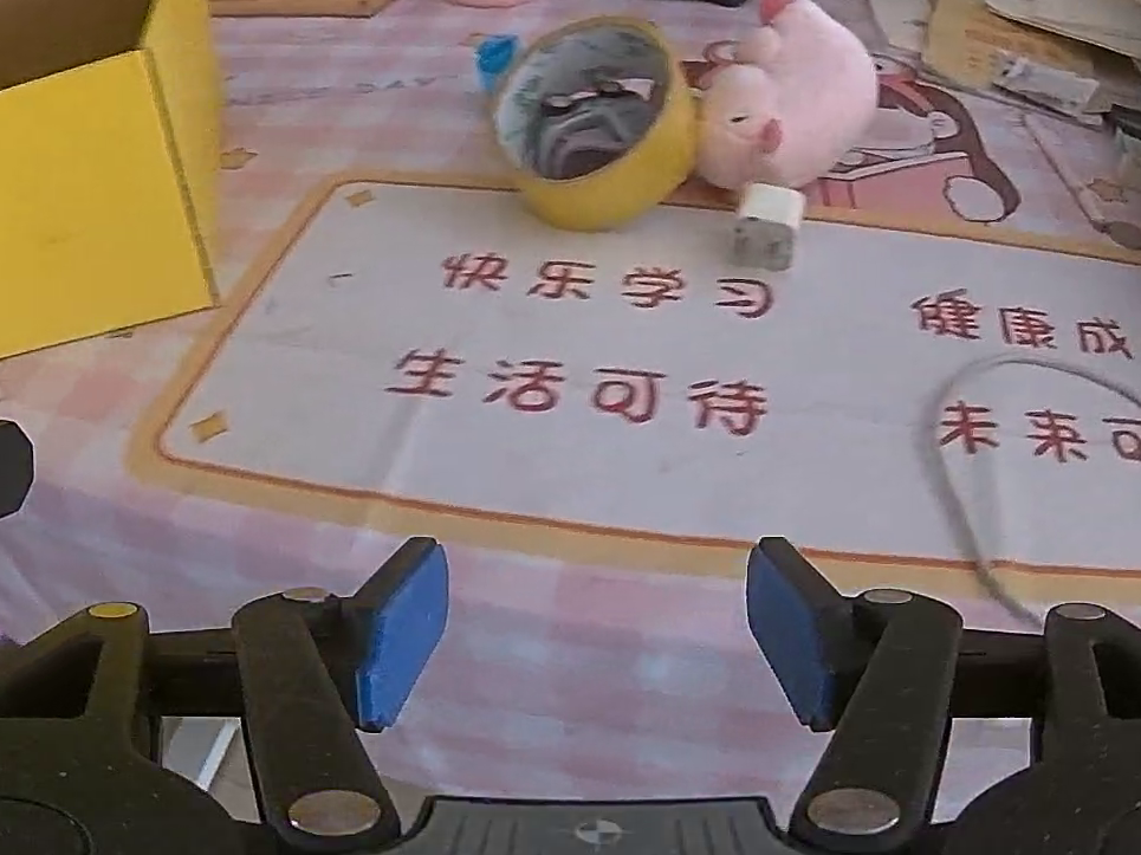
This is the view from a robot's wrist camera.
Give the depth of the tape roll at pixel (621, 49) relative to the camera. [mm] The depth is 386 mm.
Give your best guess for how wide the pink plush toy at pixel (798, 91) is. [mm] Approximately 70 mm.
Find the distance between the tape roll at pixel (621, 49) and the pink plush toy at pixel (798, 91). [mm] roughly 82 mm
